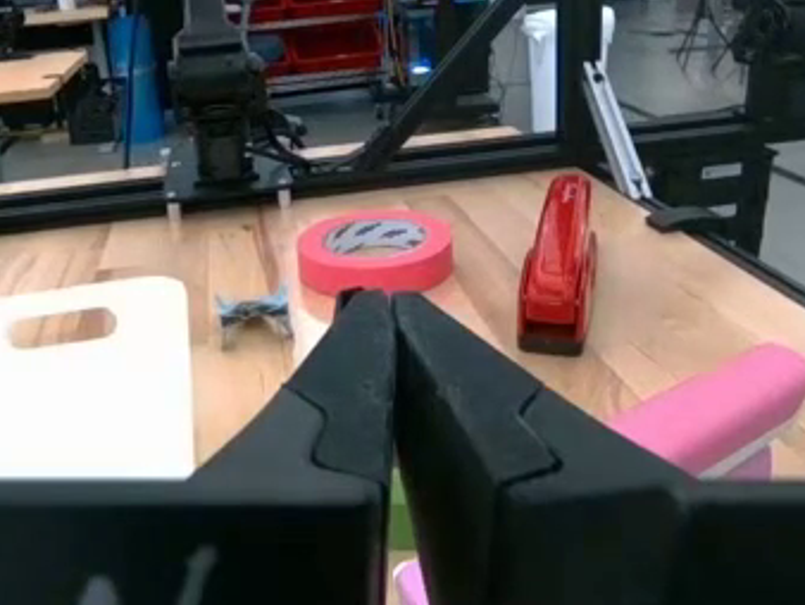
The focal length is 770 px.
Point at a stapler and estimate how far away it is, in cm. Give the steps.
Position in the image: (563, 253)
Opposite edges: (525, 259), (594, 267)
Apparent span = sqrt((594 - 525)^2 + (267 - 259)^2) = 69 px
True span: about 4.3 cm
Depth = focal length * true span / apparent span = 770 * 4.3 / 69 = 48.0 cm
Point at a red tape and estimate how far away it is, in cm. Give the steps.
Position in the image: (372, 248)
Opposite edges: (298, 254), (450, 248)
Apparent span = sqrt((450 - 298)^2 + (254 - 248)^2) = 152 px
True span: about 11.1 cm
Depth = focal length * true span / apparent span = 770 * 11.1 / 152 = 56.2 cm
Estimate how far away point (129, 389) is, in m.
0.423
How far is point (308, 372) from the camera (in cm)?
7.9
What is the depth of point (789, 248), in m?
2.456
